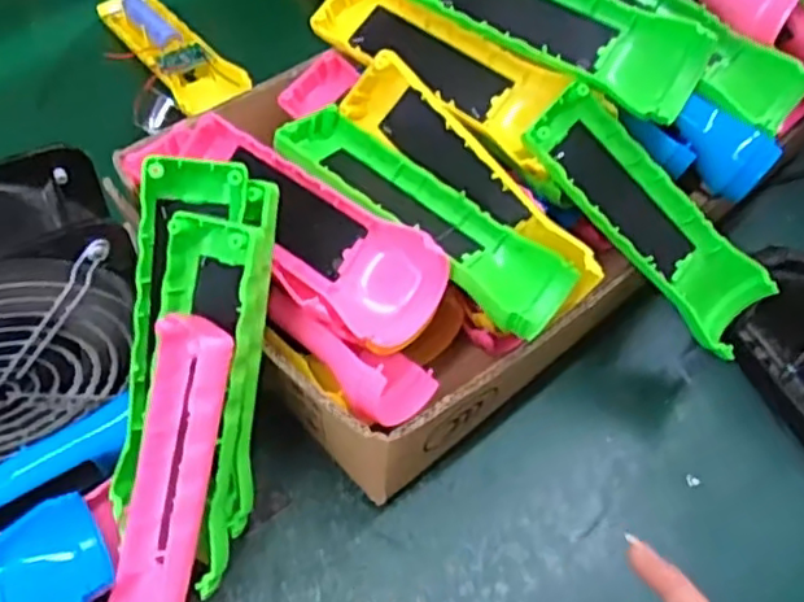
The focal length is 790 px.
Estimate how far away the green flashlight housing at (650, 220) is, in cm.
39.4
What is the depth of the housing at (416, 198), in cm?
37.7
